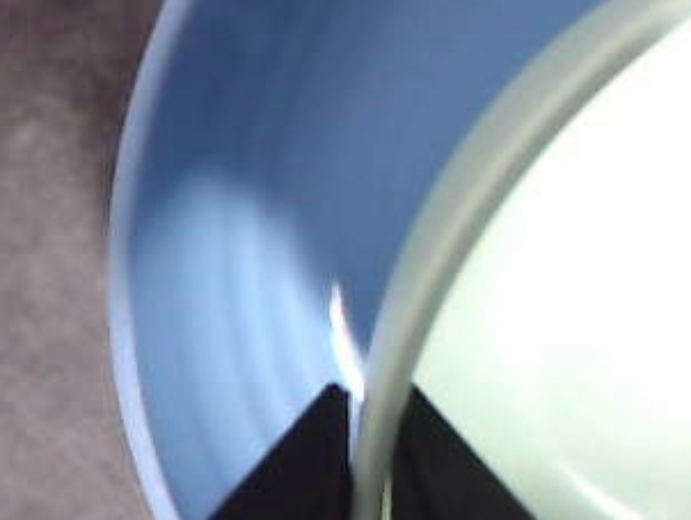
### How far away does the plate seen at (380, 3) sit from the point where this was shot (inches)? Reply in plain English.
The depth of the plate seen at (380, 3) is 5.9 in.

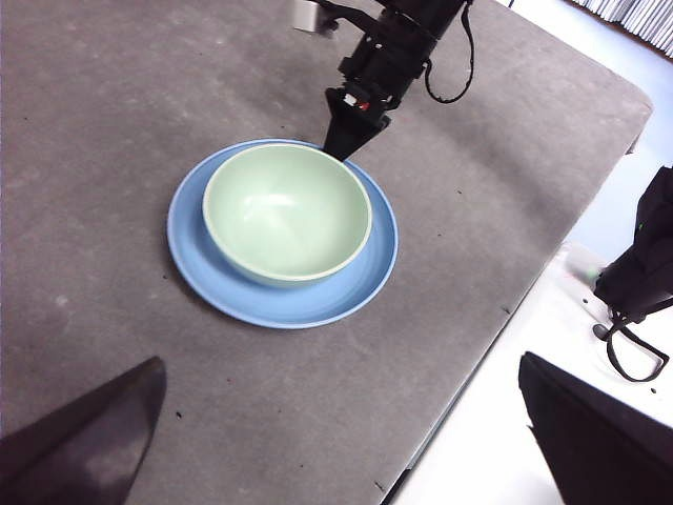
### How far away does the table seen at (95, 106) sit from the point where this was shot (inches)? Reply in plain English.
The depth of the table seen at (95, 106) is 20.4 in.

